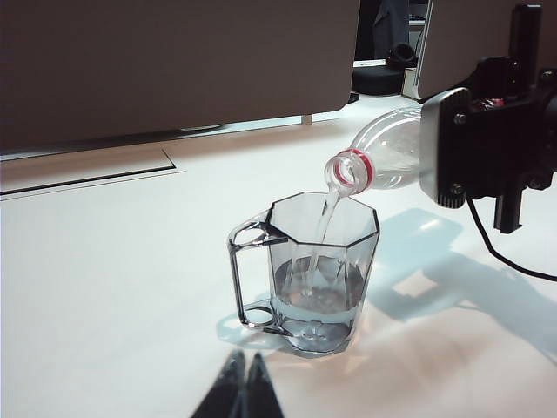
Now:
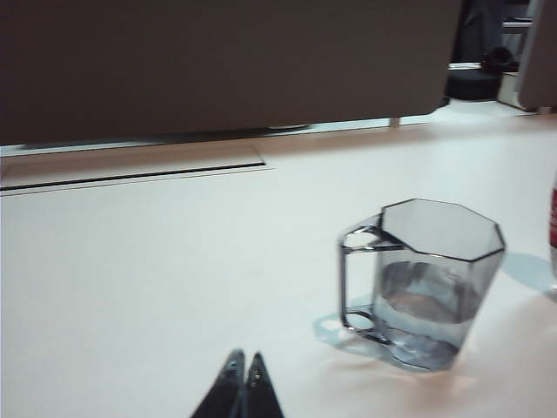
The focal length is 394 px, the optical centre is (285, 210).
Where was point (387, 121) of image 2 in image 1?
[300, 118]
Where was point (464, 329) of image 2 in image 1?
[353, 311]
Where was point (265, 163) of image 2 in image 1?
[174, 166]
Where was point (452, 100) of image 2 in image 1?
[361, 96]
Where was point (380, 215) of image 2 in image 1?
[270, 210]
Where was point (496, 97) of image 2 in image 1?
[401, 92]
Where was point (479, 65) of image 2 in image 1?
[385, 62]
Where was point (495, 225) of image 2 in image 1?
[373, 210]
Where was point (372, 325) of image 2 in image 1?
[271, 318]
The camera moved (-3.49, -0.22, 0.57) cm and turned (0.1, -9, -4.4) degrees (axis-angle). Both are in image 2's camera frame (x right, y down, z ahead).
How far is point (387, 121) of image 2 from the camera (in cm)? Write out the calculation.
In image 1: (300, 118)
Lens distortion: small
With the camera's turn undone = (300, 118) rotated by (-0.1, 9, 4.4) degrees = (370, 121)
Disparity in x = 370 − 387 = -17 px
Pixels from centre = 370 − 285 = 85 px
Depth = (focal length × move right − pixels from centre × move ahead) ÷ disparity = (394 × (-3.49) − 85 × 0.57) ÷ (-17) = (-1375.06 − 48.45) ÷ (-17) = -1423.51 ÷ (-17) = 83.7 cm
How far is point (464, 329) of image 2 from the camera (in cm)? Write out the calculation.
In image 1: (353, 311)
Lens distortion: small
With the camera's turn undone = (353, 311) rotated by (-0.1, 9, 4.4) degrees = (411, 323)
Disparity in x = 411 − 464 = -53 px
Pixels from centre = 411 − 285 = 126 px
Depth = (focal length × move right − pixels from centre × move ahead) ÷ disparity = (394 × (-3.49) − 126 × 0.57) ÷ (-53) = (-1375.06 − 71.82) ÷ (-53) = -1446.88 ÷ (-53) = 27.3 cm
